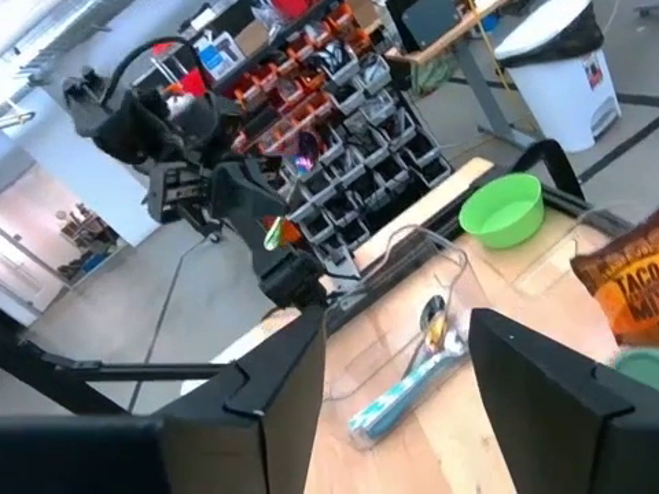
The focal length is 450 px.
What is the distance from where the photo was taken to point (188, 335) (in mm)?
3186

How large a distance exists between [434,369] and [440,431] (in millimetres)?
70

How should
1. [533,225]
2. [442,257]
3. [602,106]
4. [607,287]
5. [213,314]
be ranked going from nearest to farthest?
[607,287] < [533,225] < [442,257] < [602,106] < [213,314]

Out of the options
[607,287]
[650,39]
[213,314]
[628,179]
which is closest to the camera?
[607,287]

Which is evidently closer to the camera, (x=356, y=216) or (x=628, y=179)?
(x=628, y=179)

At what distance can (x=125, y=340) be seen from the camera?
12.185 feet

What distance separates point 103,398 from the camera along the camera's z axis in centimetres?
69.5

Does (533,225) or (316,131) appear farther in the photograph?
(316,131)

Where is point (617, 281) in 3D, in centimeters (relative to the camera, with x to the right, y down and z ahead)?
(23.3, 2.8, 34.6)

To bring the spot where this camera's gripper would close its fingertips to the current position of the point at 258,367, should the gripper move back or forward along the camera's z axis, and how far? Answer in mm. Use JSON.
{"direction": "back", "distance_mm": 35}

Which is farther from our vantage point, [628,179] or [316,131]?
[316,131]

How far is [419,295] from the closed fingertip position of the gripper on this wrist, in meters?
0.553

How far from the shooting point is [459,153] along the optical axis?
2819 mm

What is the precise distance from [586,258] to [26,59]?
528.3 centimetres

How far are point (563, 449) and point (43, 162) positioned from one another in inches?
224.46

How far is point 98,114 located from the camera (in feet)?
1.432

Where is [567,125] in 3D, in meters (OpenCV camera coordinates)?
(1.095, -0.559, 1.978)

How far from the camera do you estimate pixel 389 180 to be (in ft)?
7.584

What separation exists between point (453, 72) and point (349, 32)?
221.4 cm

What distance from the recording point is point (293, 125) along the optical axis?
2.184 m

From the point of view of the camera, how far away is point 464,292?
58.8 centimetres

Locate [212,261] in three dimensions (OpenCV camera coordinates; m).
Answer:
(-1.059, 0.130, 4.102)

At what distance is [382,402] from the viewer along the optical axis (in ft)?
1.647

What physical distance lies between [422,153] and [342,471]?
200.0cm

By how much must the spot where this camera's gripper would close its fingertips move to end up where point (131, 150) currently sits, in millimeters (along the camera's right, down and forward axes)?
(-218, -118, 355)

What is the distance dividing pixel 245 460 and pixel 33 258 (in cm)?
583.1

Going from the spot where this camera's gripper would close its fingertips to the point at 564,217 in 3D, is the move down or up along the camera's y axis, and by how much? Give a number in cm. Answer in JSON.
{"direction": "up", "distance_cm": 5.8}
